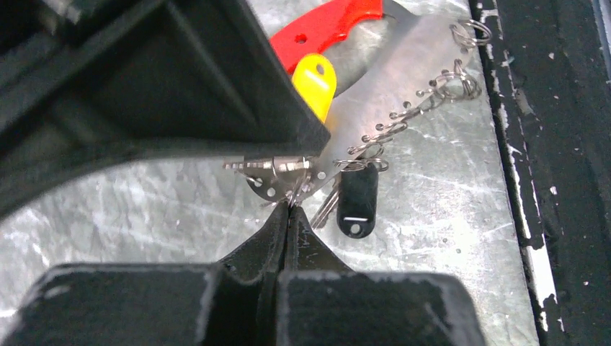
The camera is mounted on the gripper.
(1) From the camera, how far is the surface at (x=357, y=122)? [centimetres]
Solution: 16.9 cm
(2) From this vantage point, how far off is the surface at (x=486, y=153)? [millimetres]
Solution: 183 mm
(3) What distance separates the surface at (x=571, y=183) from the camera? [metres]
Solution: 0.176 m
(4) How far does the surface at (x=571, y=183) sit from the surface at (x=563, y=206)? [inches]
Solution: 0.5 in
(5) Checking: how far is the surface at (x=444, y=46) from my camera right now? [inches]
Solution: 6.8 in
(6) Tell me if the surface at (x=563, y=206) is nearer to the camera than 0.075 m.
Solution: No
